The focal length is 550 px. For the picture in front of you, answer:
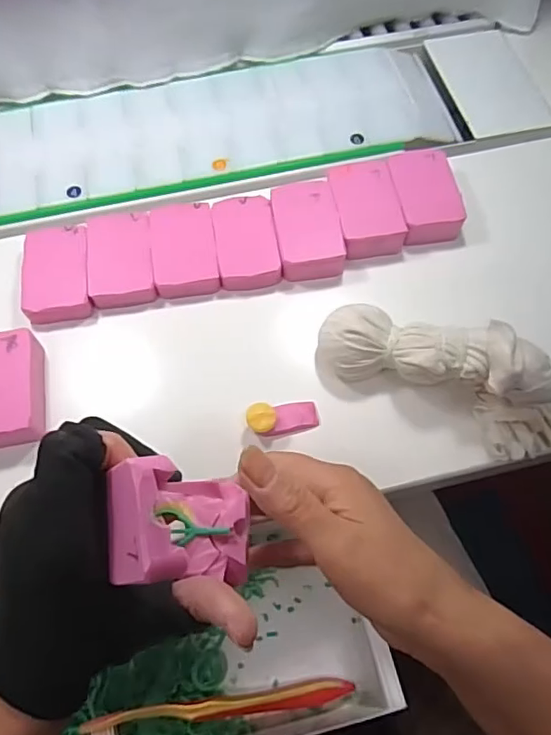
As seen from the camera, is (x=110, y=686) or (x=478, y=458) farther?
(x=110, y=686)

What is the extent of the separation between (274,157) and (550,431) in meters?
0.289

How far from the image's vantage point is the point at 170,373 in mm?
732

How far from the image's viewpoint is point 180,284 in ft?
1.285

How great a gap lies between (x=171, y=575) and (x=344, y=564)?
71 millimetres

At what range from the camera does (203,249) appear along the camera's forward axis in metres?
0.399

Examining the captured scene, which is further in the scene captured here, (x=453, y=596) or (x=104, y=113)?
(x=104, y=113)

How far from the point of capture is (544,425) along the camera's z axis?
341mm

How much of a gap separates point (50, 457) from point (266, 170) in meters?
0.307

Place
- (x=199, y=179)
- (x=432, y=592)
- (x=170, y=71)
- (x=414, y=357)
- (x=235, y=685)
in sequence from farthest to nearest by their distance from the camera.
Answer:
(x=170, y=71), (x=199, y=179), (x=235, y=685), (x=414, y=357), (x=432, y=592)

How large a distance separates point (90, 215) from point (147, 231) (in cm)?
4.7

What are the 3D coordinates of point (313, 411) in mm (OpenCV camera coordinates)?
(25, 29, 359)

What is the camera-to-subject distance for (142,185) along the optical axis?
43.6 cm

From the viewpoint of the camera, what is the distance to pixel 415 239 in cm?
41.0

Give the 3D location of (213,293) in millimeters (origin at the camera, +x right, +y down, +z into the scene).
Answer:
(-45, -53, 401)

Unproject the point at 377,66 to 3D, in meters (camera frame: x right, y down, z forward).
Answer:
(0.090, -0.265, 0.492)

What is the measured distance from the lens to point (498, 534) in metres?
0.625

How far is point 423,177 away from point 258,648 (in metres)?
0.369

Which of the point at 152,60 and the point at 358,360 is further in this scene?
the point at 152,60

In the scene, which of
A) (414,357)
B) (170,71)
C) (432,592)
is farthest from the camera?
(170,71)

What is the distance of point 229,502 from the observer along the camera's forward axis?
253 mm

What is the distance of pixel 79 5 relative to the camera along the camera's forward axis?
0.428m

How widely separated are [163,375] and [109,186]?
1.092 feet
